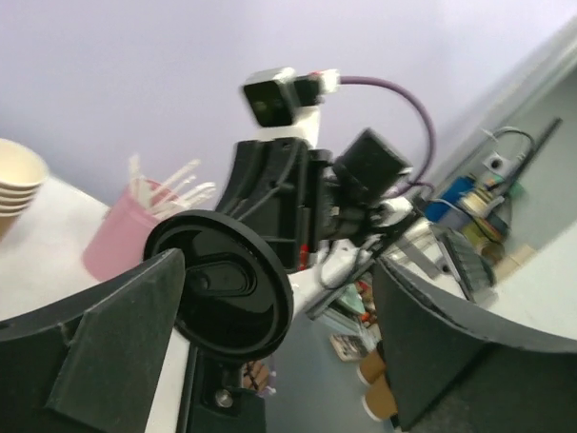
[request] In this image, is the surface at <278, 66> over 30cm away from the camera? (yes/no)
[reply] yes
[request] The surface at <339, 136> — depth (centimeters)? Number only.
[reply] 83.5
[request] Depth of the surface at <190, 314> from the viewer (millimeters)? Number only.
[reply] 214
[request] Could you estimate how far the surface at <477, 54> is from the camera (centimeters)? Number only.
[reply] 76.7
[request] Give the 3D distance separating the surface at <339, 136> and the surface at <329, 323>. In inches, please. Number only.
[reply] 19.5
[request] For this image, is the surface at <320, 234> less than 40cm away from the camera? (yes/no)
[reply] yes
